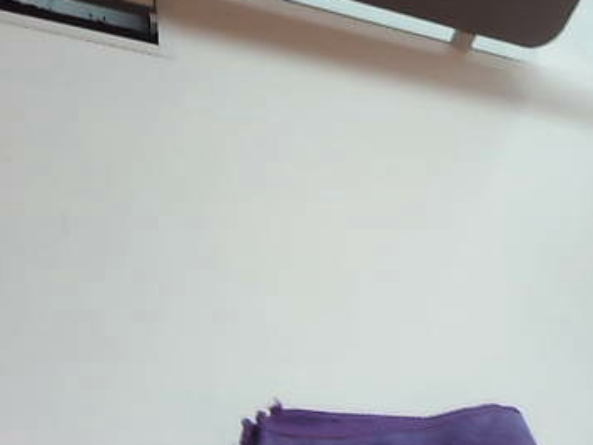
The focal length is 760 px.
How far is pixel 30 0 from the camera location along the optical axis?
57.7 centimetres

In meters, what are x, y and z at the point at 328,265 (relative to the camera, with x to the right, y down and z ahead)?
(0.019, 0.026, 0.455)

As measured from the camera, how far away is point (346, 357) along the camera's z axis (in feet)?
1.323

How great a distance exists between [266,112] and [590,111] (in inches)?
15.40

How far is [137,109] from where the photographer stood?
51.6cm

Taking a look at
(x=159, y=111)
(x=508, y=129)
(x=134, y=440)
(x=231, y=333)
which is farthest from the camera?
(x=508, y=129)

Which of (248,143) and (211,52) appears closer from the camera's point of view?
(248,143)

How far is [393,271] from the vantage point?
47.0 centimetres

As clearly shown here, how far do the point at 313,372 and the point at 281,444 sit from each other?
6.2 centimetres

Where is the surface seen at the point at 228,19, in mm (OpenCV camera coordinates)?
(-57, -173, 656)

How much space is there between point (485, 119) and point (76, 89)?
1.153 ft

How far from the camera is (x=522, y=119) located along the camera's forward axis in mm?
699

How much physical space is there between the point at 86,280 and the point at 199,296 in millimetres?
56

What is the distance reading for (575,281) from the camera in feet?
1.718

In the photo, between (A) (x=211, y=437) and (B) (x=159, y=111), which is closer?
(A) (x=211, y=437)

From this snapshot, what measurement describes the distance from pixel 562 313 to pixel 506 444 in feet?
0.520

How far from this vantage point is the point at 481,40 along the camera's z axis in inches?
32.00

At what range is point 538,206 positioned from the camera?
585 millimetres

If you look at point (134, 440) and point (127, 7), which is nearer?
point (134, 440)

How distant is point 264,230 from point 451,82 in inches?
12.95

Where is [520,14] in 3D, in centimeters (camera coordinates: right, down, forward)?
(22.7, -21.2, 75.0)

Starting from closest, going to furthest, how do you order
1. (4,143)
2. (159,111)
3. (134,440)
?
(134,440), (4,143), (159,111)

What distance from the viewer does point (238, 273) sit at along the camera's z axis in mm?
427
